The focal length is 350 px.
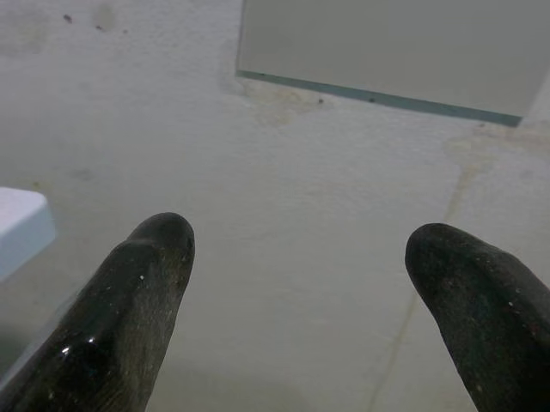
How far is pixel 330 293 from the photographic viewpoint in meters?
0.492

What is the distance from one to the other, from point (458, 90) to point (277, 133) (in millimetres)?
191

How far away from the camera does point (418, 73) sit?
0.347 meters

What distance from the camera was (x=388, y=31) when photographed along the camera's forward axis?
1.087ft

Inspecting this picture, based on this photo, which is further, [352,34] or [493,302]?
[352,34]

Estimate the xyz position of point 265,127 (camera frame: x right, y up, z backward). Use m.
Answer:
(-0.014, 0.087, -0.393)

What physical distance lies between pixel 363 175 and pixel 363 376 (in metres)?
0.349

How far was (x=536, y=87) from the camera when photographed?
13.41 inches

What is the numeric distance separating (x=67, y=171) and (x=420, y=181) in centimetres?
44.1

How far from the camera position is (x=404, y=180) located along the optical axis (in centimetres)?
40.4

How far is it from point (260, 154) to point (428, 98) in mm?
189

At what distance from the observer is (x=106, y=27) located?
1.191 feet

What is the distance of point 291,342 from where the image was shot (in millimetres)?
547

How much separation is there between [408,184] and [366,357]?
0.962 ft

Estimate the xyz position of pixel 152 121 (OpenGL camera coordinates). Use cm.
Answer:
(-14.6, 9.7, -40.6)

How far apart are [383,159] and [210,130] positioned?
19.9cm

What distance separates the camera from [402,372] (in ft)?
1.788

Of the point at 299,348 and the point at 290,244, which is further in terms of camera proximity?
the point at 299,348

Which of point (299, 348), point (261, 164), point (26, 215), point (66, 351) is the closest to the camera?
point (66, 351)

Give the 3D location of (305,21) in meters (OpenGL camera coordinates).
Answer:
(0.026, 0.178, -0.336)

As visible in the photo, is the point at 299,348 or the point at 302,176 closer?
the point at 302,176

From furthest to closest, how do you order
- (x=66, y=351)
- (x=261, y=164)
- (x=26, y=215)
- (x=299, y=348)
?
1. (x=299, y=348)
2. (x=261, y=164)
3. (x=26, y=215)
4. (x=66, y=351)

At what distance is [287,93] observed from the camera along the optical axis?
1.222ft
